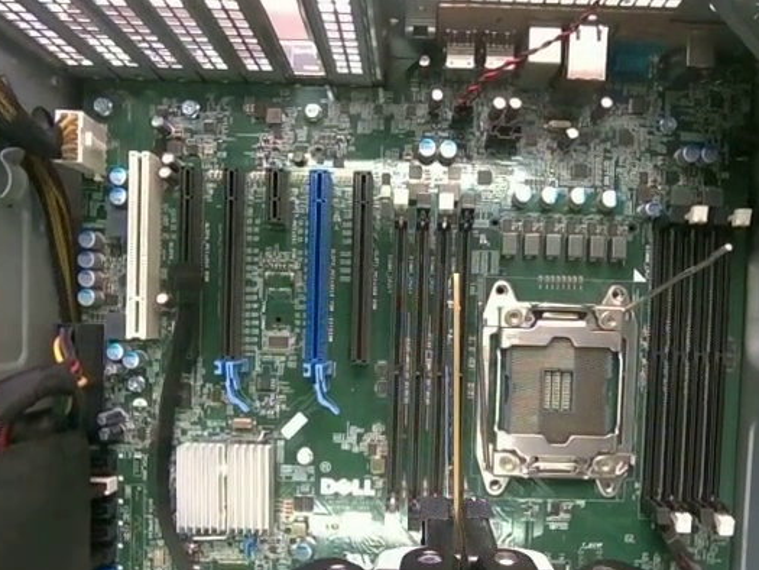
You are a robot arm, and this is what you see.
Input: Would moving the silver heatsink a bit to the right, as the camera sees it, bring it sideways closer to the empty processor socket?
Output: Yes.
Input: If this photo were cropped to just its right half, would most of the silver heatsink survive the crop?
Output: No.
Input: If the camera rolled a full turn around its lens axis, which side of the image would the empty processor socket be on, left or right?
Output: Right.
